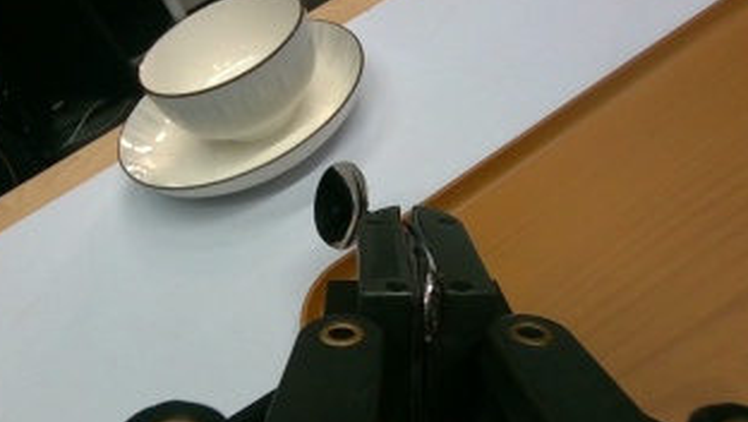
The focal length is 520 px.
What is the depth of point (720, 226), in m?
0.221
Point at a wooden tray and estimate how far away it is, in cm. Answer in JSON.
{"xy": [662, 216], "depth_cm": 23.2}
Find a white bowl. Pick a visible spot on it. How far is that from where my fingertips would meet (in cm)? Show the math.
Where the fingertips would meet: pixel (401, 269), depth ~ 11.4 cm
White bowl: pixel (207, 51), depth ~ 36.8 cm
Ahead = object depth - fingertip depth = 36.8 - 11.4 = 25.4 cm
Right of the fingertips ~ -11.6 cm
Down from the fingertips ~ -13.8 cm
Distance = sqrt(ahead**2 + right**2 + down**2) = sqrt(25.4**2 + (-11.6)**2 + (-13.8)**2) = 31.1 cm
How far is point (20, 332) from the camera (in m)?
0.319
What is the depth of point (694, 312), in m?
0.202
